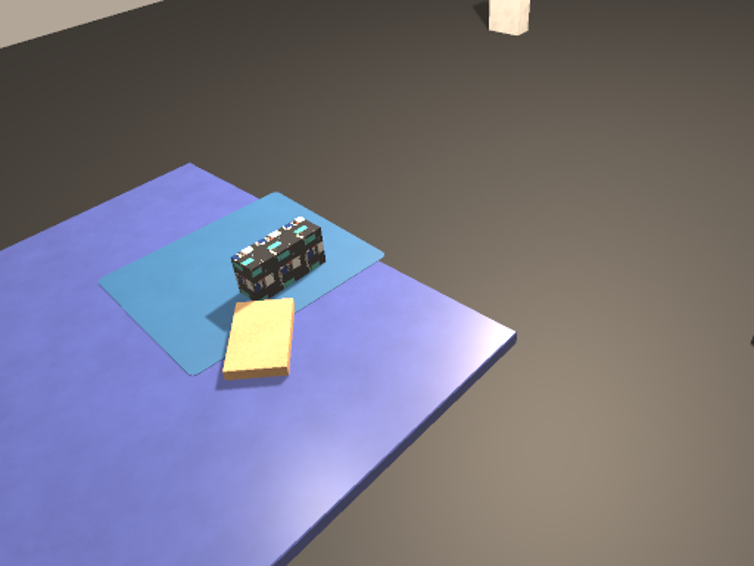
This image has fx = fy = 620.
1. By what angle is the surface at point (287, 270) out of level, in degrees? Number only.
90
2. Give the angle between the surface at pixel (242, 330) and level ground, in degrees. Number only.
0
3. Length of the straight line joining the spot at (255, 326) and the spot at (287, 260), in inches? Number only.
6
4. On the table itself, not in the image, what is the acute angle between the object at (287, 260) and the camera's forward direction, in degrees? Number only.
47
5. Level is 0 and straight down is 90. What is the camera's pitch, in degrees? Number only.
39
